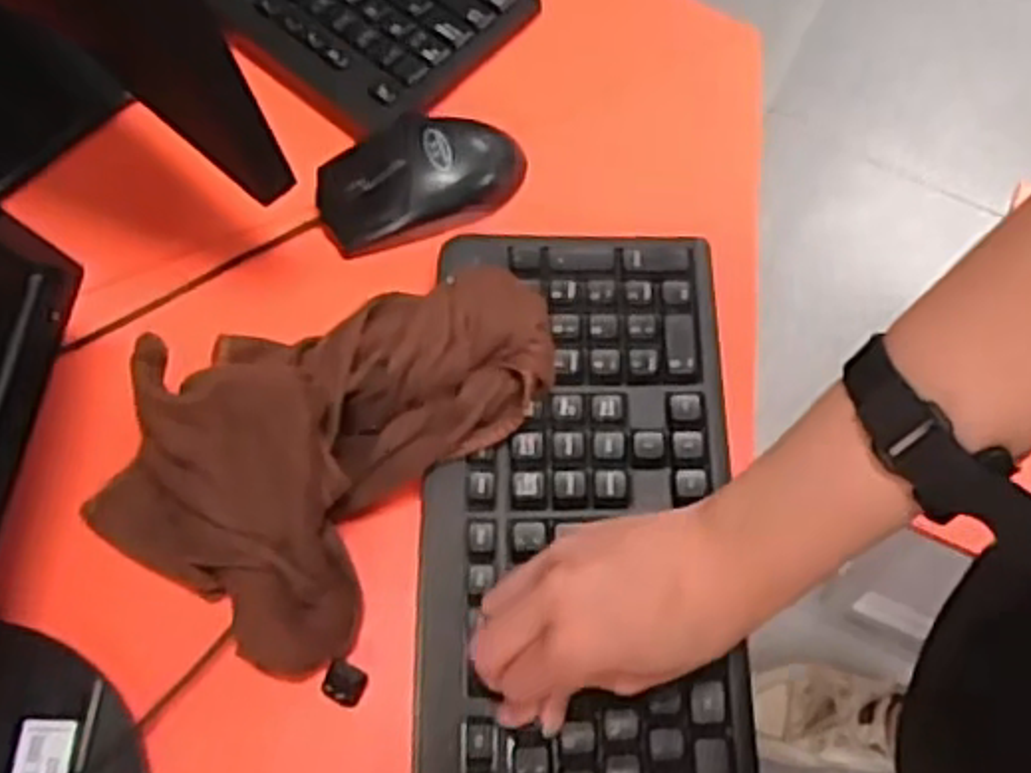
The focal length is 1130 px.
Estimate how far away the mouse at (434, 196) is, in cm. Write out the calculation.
Opposite edges: (318, 217), (522, 150)
Physical span ≈ 11.3 cm
Span in pixels = √((522 − 318)² + (217 − 150)²) = 215 px
Distance from the camera = focal length × physical span ÷ span in pixels = 1130 × 11.3 ÷ 215 = 59.4 cm
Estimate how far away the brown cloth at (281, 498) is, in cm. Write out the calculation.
Opposite edges: (528, 283), (247, 662)
Physical span ≈ 21.0 cm
Span in pixels = √((528 − 247)² + (662 − 283)²) = 472 px
Distance from the camera = focal length × physical span ÷ span in pixels = 1130 × 21.0 ÷ 472 = 50.3 cm
